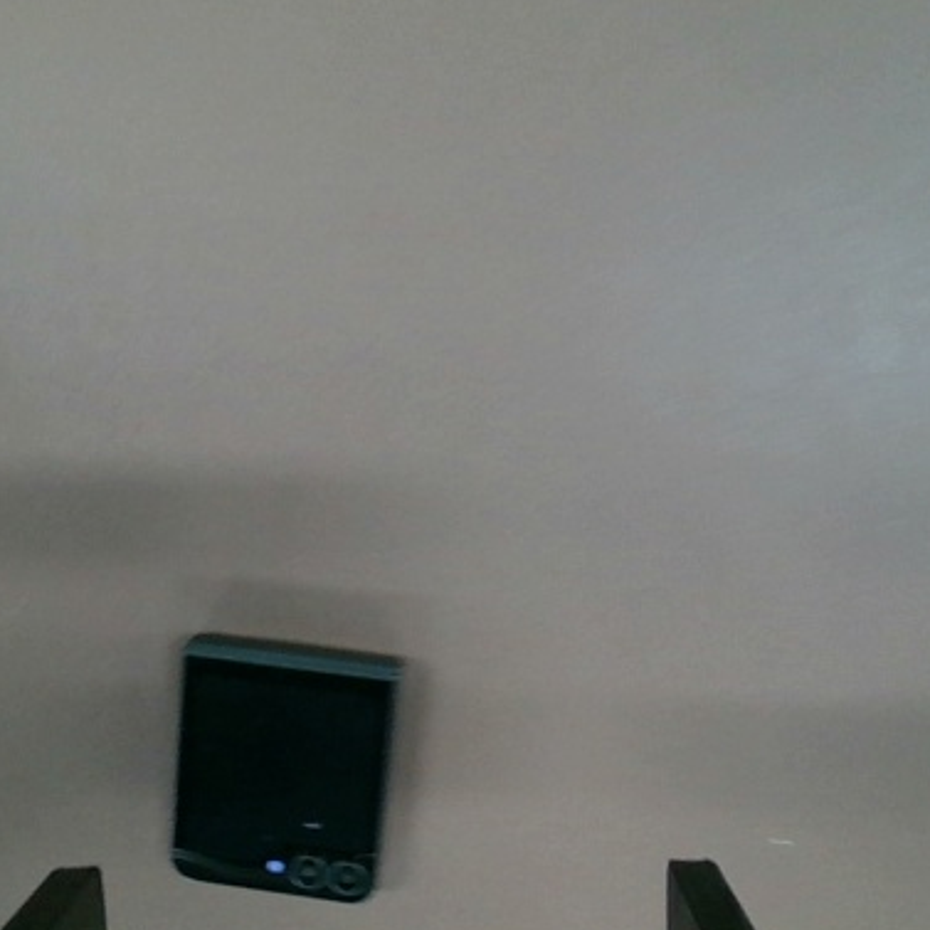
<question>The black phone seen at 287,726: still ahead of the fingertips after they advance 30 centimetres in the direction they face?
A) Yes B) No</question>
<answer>B</answer>
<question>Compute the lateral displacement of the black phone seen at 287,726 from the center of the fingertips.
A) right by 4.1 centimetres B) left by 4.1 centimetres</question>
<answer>B</answer>
